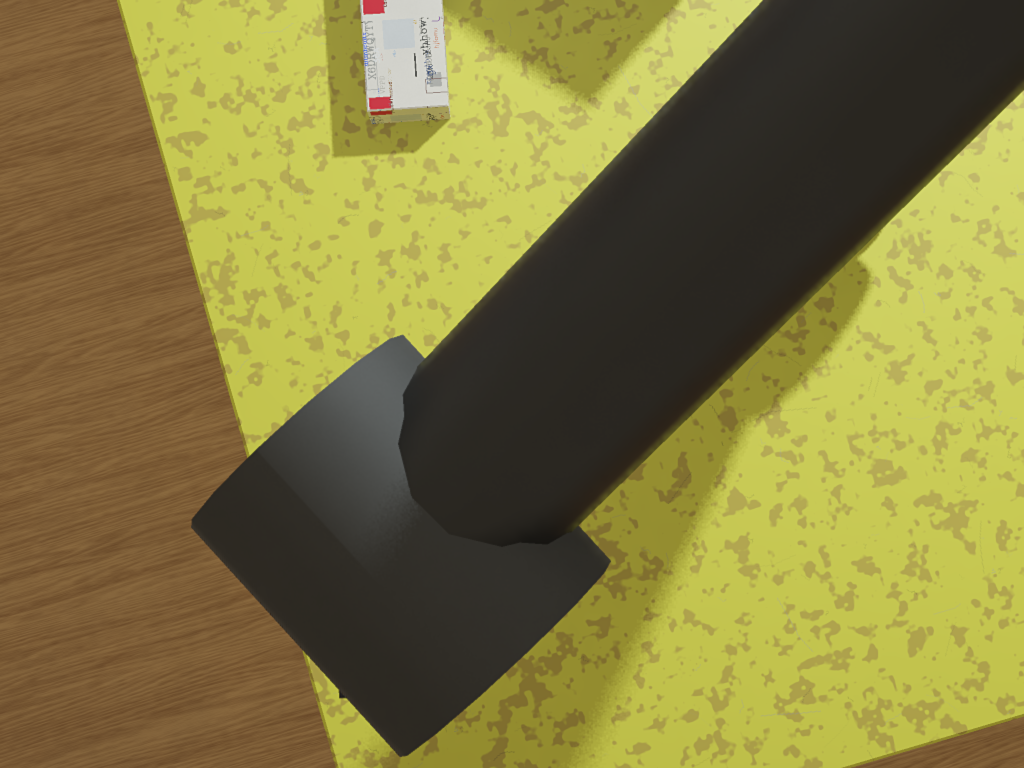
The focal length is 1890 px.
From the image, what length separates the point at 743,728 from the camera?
1.130 m

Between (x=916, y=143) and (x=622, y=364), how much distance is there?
9.3 cm

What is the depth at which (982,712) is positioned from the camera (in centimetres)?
113.1

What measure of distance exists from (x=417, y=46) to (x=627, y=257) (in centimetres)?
64.7

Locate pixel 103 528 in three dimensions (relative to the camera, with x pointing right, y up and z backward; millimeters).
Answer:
(-439, -155, -2035)

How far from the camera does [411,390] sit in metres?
0.527

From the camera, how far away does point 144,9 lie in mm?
1151

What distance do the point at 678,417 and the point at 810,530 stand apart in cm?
64.1

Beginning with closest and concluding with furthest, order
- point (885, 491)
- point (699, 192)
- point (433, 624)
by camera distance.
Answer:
point (699, 192) → point (433, 624) → point (885, 491)

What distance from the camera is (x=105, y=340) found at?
2.045 metres

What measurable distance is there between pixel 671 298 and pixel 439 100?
2.107 ft

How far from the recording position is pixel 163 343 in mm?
2045

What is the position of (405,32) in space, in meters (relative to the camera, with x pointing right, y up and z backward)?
(-0.062, 0.206, -1.110)

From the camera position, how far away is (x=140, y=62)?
1.150 m

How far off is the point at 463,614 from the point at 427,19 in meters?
0.658

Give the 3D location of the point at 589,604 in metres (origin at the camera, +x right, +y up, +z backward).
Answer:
(0.046, -0.132, -1.133)

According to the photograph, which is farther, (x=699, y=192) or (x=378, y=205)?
(x=378, y=205)

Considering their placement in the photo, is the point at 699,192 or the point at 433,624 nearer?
the point at 699,192

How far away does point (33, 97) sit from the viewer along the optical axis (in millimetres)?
2058

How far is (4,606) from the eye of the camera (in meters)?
2.030

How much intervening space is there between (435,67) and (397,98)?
29 millimetres

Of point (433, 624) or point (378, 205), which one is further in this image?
point (378, 205)

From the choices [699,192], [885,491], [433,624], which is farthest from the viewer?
[885,491]
